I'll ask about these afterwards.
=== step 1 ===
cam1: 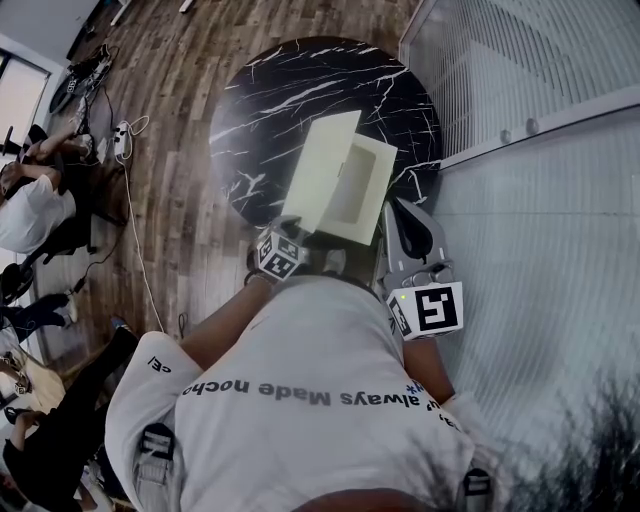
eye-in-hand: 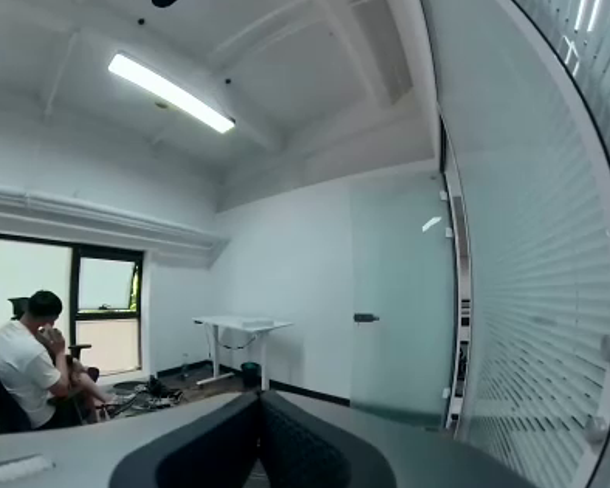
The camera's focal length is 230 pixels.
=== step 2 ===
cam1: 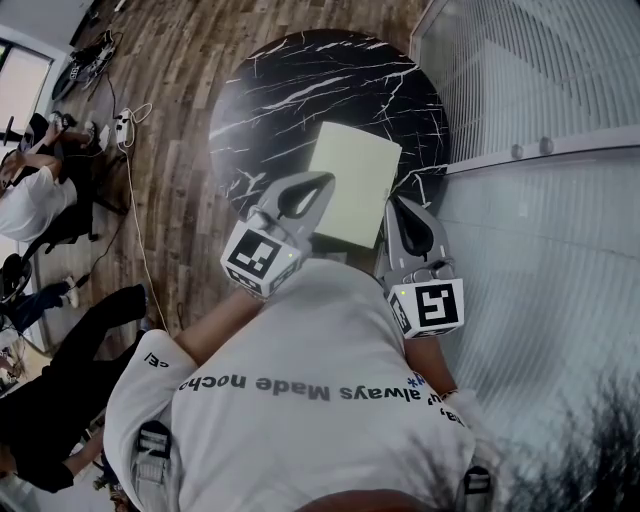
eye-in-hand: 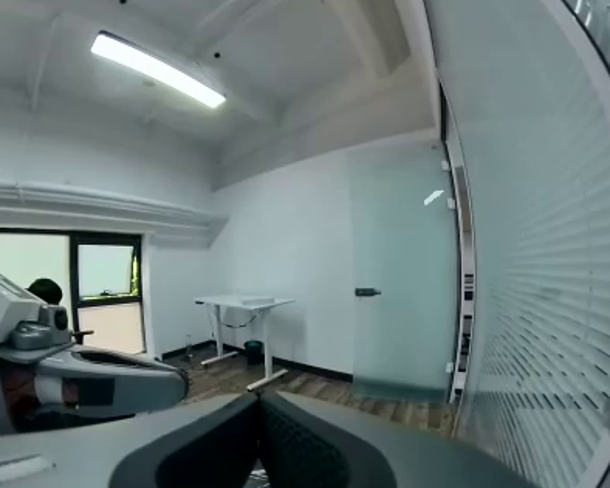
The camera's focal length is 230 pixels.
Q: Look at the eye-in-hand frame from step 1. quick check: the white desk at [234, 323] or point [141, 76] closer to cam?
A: Point [141, 76].
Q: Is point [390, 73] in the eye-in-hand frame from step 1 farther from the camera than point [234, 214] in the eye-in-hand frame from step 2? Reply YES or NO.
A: NO.
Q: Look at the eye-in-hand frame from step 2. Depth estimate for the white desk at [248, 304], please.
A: 2.00 m.
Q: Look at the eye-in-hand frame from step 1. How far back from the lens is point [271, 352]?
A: 2.58 m.
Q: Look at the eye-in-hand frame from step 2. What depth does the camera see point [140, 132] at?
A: 2.41 m.
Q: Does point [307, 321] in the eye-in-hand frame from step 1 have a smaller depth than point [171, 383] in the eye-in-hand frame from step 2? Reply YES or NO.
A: NO.
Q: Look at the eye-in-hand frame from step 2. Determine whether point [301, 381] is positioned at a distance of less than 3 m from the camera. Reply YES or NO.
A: YES.
